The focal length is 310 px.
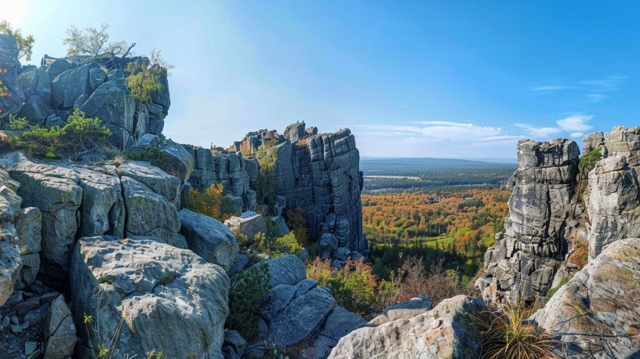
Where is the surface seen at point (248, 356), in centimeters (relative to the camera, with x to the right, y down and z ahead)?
(-176, 435, 761)

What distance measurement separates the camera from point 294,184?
47.8 m

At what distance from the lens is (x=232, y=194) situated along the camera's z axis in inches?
1458

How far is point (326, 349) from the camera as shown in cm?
820

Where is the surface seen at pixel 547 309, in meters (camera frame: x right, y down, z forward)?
(3.58, 2.04, 4.84)

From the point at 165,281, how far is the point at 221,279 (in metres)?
1.25

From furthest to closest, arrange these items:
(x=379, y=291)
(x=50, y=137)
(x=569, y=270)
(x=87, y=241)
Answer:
1. (x=569, y=270)
2. (x=379, y=291)
3. (x=50, y=137)
4. (x=87, y=241)

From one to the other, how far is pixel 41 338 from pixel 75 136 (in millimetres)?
7305

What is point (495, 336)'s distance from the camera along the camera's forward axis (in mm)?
4520

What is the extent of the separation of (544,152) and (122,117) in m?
32.9

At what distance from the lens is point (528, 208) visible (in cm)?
2888

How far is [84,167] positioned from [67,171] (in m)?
0.80

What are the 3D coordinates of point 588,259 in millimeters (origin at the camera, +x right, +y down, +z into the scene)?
(20156, 6030, 23172)

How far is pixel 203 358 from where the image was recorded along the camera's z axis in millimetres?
5879

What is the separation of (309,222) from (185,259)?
39.5m

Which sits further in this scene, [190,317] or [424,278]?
[424,278]

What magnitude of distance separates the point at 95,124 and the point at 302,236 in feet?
108

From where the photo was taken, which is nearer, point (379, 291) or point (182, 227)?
point (182, 227)

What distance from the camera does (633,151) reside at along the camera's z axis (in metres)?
23.2

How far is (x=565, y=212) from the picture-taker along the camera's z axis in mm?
27297

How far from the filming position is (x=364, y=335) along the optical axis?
5367 millimetres

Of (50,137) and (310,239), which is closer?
(50,137)

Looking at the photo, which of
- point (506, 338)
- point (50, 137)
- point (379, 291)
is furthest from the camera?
point (379, 291)
